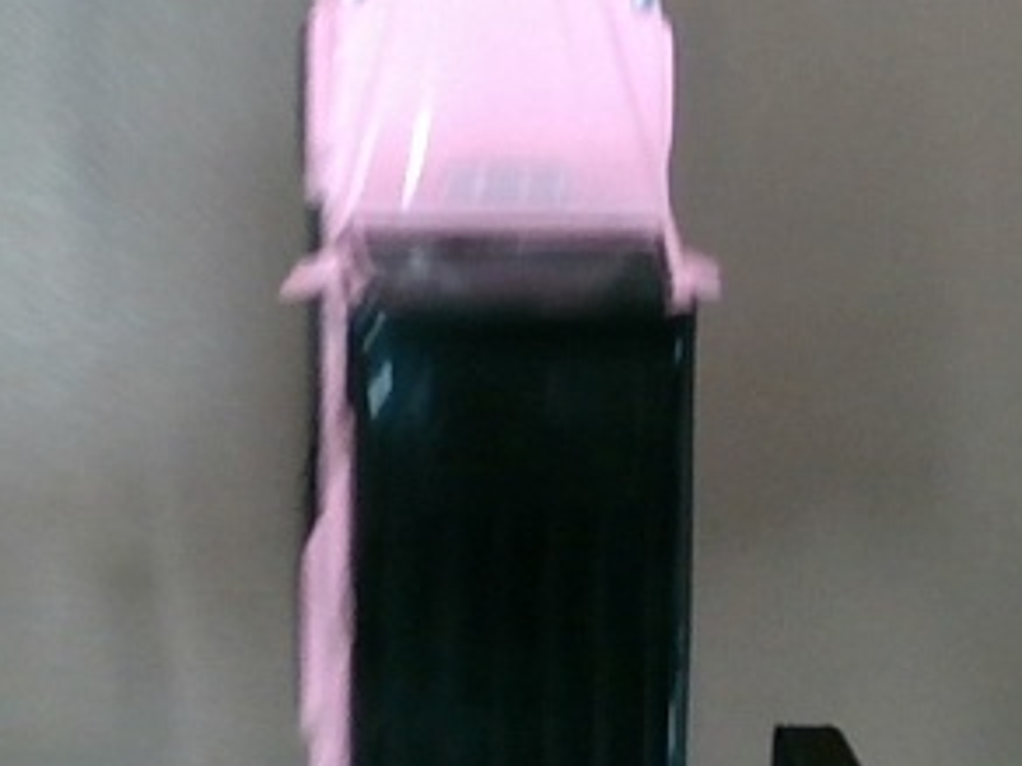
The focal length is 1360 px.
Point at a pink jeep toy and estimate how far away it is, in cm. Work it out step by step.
Location: (505, 285)
Edge pixels: (320, 417), (687, 417)
Size in pixels = 687 - 320 = 367 px
Physical size: about 3.8 cm
Distance from the camera = focal length * physical size / size in pixels = 1360 * 3.8 / 367 = 14.1 cm
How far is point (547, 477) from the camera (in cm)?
13.6
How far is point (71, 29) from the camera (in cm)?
19.5
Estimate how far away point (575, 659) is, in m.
0.137
